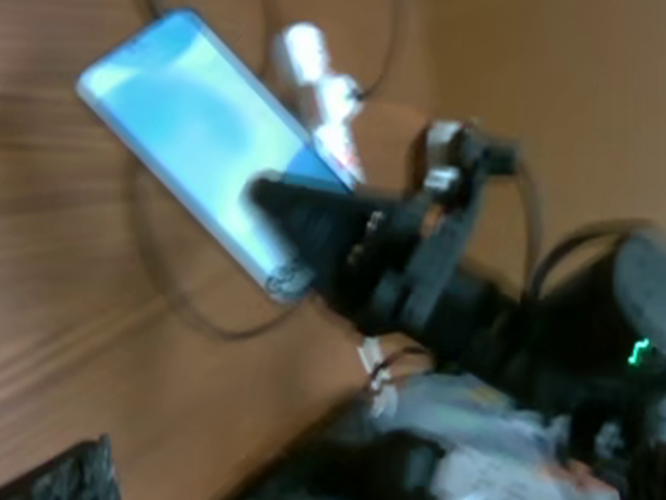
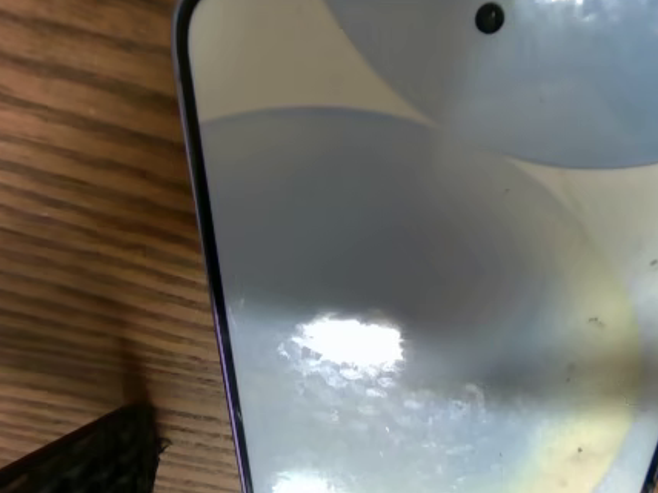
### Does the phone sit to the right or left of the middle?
right

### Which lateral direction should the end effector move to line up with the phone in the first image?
left

